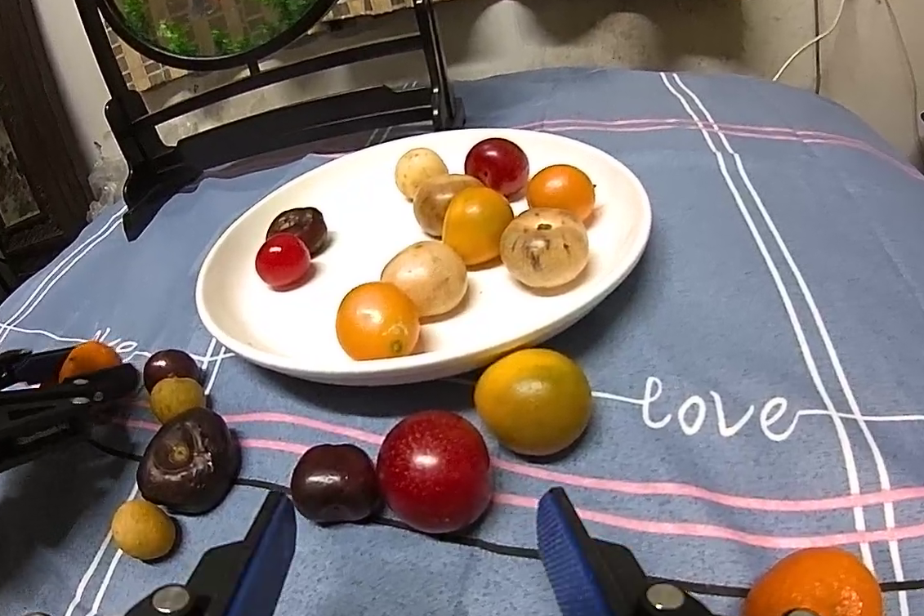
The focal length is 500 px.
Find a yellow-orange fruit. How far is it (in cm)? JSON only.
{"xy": [533, 399], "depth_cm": 16.5}
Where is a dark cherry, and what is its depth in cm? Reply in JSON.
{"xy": [337, 485], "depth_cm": 16.8}
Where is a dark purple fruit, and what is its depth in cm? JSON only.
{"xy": [189, 448], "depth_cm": 19.4}
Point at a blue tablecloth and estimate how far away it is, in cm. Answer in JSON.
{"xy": [753, 297], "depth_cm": 20.0}
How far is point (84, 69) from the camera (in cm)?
106.4
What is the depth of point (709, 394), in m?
0.17
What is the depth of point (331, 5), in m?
0.34
